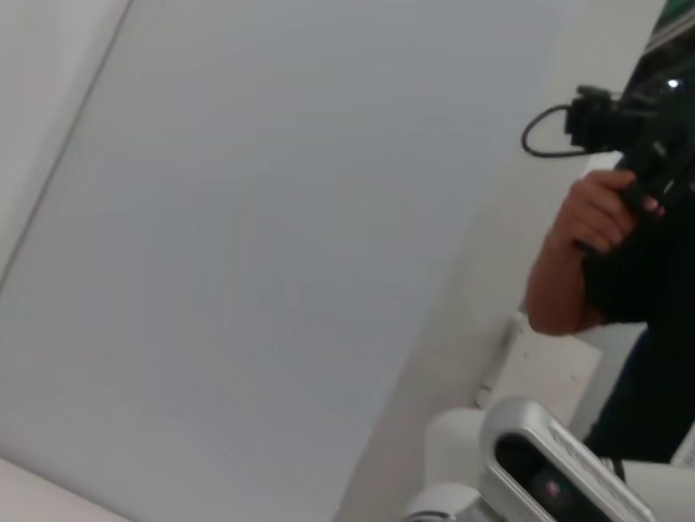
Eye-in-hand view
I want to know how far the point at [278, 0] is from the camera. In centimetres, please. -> About 70 cm.
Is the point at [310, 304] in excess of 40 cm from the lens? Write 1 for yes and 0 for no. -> 1
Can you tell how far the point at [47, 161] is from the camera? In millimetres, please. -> I'd estimate 704 mm.
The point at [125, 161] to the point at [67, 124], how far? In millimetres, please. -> It comes to 63 mm.
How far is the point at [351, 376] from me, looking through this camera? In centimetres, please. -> That's 72 cm.
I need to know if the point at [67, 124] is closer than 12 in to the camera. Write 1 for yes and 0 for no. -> 0
